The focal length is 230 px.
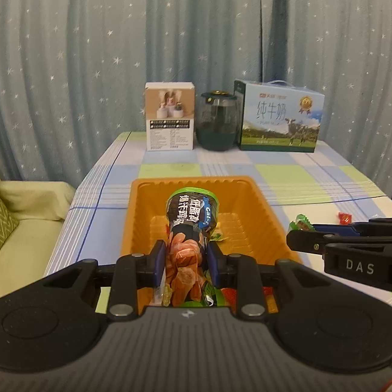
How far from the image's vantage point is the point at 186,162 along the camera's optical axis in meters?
0.58

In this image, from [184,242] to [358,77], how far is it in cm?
107.4

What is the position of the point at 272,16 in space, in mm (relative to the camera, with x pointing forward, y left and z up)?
(564, -272, 617)

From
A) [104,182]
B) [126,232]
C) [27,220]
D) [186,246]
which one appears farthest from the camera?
[27,220]

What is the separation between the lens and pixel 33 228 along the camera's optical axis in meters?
0.79

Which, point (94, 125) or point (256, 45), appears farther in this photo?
point (94, 125)

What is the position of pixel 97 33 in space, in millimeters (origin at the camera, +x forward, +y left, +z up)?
(592, 346, 580)

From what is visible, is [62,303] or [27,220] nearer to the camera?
[62,303]

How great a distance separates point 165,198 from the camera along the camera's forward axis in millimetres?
396

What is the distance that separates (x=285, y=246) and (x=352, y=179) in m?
0.46

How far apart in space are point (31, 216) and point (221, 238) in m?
0.92

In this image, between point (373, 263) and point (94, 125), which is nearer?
point (373, 263)

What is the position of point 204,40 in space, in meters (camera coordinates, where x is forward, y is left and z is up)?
(0.700, -0.039, 0.584)

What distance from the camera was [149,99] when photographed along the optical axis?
1.815ft

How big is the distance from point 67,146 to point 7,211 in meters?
0.42

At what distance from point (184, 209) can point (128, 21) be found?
30.32 inches

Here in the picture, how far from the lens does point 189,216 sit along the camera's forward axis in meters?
0.17

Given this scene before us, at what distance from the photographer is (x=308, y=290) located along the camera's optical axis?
67mm

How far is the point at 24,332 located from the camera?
0.04m

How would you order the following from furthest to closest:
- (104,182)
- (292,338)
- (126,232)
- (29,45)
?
(29,45), (104,182), (126,232), (292,338)

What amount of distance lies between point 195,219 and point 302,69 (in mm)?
868

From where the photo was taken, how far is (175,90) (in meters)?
0.55

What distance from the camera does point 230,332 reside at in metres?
0.05
